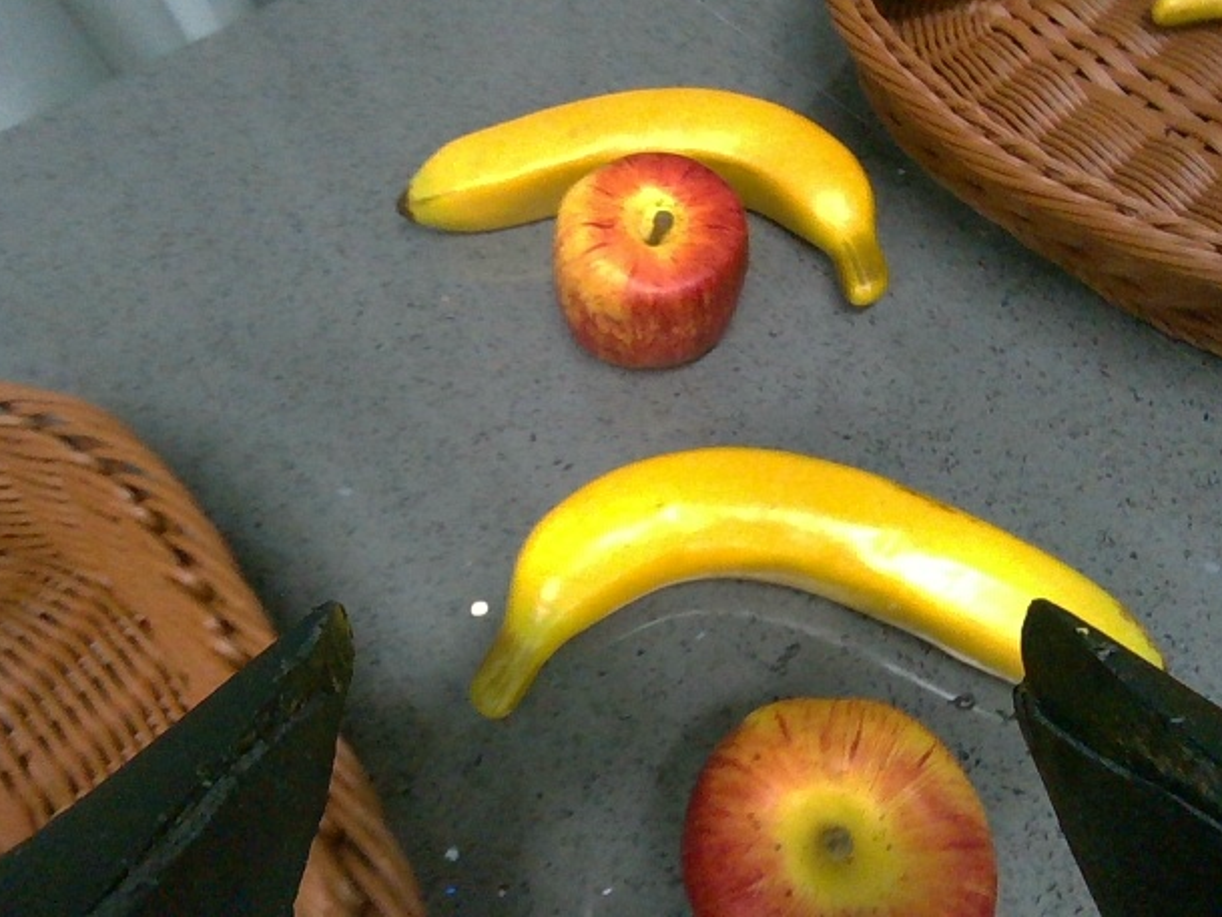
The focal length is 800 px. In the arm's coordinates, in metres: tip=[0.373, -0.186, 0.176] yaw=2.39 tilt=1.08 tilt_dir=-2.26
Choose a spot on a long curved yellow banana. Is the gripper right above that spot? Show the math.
Long curved yellow banana: pixel (803, 536)
Spot straight below the gripper: (678, 796)
Offset right in the picture: about 0.037 m
Offset up in the picture: about 0.062 m
Picture right, in the arm's axes = (cos(yaw), sin(yaw)) = (cos(2.39), sin(2.39)) = (-0.731, 0.683)
Picture up, in the arm's axes = (-sin(yaw), cos(yaw)) = (-0.683, -0.731)
Move = offset right * picture right + offset up * picture up = 0.037 * (-0.731, 0.683) + 0.062 * (-0.683, -0.731) = (-0.069, -0.020) m
Target = tip + move = (0.373, -0.186) + (-0.069, -0.020) = (0.304, -0.206) m
Distance to move = sqrt((-0.069)^2 + (-0.020)^2) = 0.072 m
Lined up (within 0.02 m)? 0.072 >= 0.02, so no
